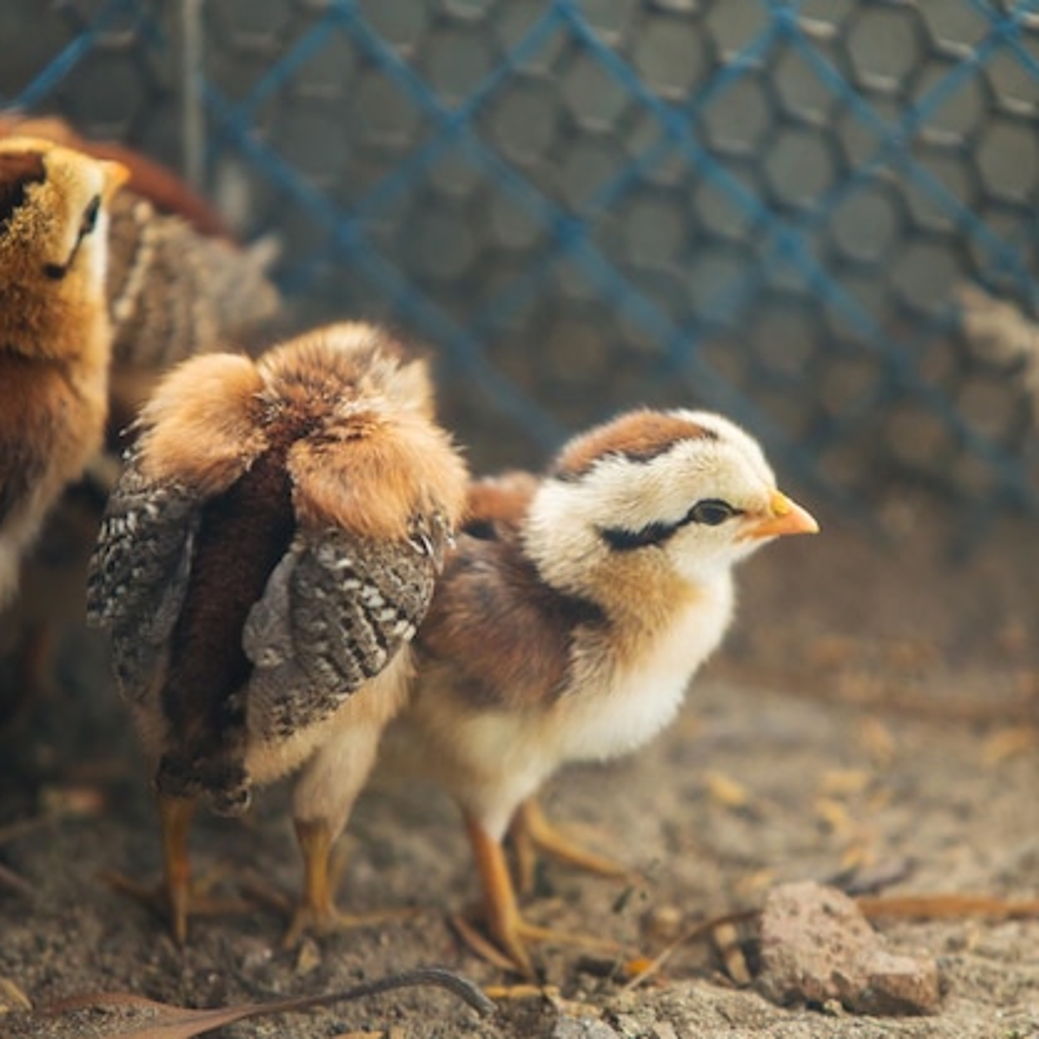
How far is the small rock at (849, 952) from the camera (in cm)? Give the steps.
Endpoints: (757, 940), (934, 962)
True span ≈ 30.3 cm
Span in pixels = sqrt((934 - 757)^2 + (962 - 940)^2) = 178 px
Focal length ≈ 1780 px
Depth = focal length * true span / span in pixels = 1780 * 30.3 / 178 = 303.0 cm
